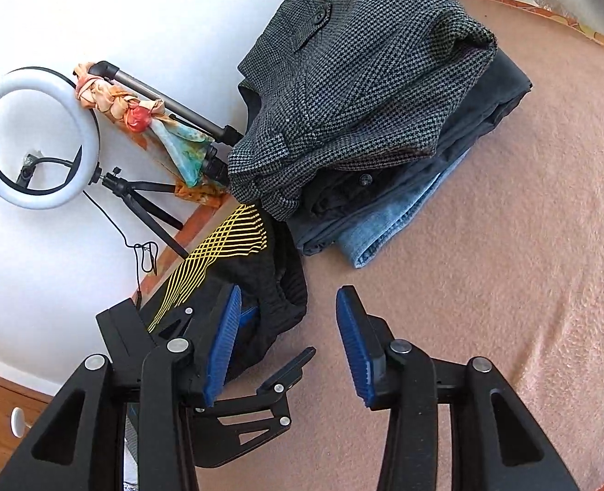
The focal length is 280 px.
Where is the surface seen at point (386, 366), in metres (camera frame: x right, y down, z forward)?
(0.025, 0.036, 0.077)

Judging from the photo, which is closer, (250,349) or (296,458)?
(296,458)

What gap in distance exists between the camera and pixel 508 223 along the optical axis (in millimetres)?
155

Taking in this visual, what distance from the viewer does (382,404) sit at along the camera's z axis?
0.07 m

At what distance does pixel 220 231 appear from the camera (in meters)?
0.38

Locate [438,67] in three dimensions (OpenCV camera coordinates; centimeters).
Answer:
(7.6, -9.4, 11.9)

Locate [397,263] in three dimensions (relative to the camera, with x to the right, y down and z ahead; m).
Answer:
(0.072, 0.014, 0.209)

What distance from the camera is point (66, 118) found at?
0.30 m

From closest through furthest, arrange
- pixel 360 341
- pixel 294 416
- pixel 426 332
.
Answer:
pixel 360 341 < pixel 426 332 < pixel 294 416

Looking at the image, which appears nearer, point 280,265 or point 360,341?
point 360,341

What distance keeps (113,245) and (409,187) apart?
58.5 cm

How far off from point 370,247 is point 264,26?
1.124ft

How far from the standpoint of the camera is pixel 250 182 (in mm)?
200

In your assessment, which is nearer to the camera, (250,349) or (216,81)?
(250,349)

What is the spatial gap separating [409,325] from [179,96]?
0.42 m

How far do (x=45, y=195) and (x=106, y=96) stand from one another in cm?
22.9

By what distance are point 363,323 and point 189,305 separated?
1.119ft

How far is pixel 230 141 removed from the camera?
40.3 centimetres

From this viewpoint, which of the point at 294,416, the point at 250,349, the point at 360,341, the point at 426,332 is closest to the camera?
the point at 360,341

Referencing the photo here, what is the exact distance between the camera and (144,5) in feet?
0.79

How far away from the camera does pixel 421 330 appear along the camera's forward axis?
176 millimetres

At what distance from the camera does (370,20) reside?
127mm

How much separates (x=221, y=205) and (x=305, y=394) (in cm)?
32.1
